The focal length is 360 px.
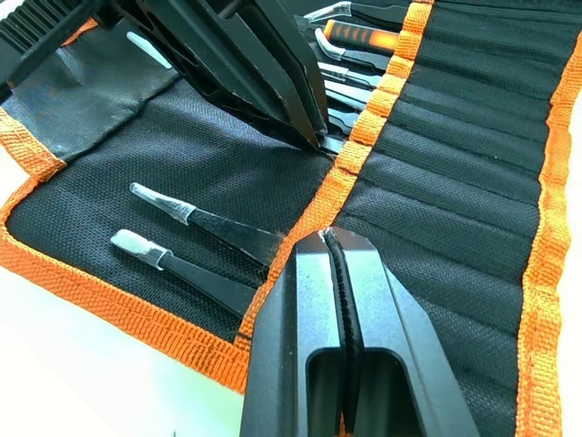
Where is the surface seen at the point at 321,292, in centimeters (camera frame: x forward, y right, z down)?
(6.5, 0.6, 1.4)

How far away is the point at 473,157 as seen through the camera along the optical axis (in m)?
0.13

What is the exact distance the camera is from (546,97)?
0.478 ft

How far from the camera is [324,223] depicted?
11.8cm

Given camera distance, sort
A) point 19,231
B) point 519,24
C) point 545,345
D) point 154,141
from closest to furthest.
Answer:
1. point 545,345
2. point 19,231
3. point 154,141
4. point 519,24

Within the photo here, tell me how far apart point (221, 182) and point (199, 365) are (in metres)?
0.06

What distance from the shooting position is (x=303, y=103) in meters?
0.12

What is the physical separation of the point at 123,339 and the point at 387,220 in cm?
8.8

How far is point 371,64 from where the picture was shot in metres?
0.16

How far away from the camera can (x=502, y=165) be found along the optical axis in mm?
129

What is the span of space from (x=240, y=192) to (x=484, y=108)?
10.6cm

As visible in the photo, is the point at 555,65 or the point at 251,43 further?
the point at 555,65

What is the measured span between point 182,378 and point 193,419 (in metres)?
0.01

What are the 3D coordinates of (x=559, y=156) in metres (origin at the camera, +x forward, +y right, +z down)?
(0.127, 0.098, -0.022)

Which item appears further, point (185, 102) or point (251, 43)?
point (185, 102)

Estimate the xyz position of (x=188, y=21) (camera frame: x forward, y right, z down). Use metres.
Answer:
(0.092, -0.027, -0.051)

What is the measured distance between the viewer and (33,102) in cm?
13.9

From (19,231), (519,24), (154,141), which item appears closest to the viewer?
(19,231)

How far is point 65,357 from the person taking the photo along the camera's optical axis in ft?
0.33

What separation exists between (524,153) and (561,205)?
26mm

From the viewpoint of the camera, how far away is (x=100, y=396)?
0.309ft

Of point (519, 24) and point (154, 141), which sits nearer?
point (154, 141)

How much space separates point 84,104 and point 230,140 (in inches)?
2.58
